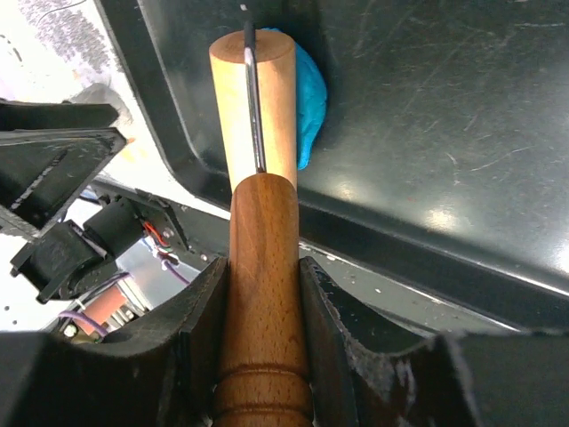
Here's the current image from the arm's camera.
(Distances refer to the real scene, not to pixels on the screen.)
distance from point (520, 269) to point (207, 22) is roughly 9 inches
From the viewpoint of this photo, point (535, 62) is 6 inches away.
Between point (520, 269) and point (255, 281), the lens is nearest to point (255, 281).
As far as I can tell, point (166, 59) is 11 inches from the camera.
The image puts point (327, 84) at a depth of 8 inches.
